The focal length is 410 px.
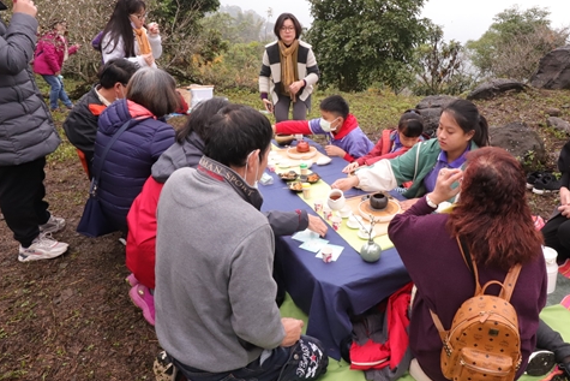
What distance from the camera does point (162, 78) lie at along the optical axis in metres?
3.18

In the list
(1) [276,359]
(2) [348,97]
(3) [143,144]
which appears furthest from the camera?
(2) [348,97]

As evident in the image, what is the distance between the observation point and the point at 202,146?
2.41 meters

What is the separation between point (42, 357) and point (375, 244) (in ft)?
7.98

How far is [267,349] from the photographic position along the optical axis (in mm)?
2209

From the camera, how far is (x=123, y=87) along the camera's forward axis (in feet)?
12.3

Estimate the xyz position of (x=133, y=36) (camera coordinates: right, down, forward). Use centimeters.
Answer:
(-162, -170, 465)

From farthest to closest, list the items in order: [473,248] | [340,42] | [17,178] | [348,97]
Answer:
[340,42], [348,97], [17,178], [473,248]

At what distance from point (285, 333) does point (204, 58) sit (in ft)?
44.1

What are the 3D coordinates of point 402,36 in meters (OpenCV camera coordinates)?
(4.44, -5.77, 14.51)

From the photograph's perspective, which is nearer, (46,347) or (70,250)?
(46,347)

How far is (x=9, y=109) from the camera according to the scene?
345cm

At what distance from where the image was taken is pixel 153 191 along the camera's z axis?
2641 mm

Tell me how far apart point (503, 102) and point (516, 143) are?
3.98m

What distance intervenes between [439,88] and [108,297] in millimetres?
14242

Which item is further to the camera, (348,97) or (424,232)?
(348,97)

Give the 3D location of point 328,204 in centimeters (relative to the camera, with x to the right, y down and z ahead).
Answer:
(33, 10, 297)

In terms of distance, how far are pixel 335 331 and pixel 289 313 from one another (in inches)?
27.1

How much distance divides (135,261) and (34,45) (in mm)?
1950

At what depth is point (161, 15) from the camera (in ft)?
43.4

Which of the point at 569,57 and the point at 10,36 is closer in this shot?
the point at 10,36

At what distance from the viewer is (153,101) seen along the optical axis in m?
3.17

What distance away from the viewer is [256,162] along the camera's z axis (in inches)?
78.4
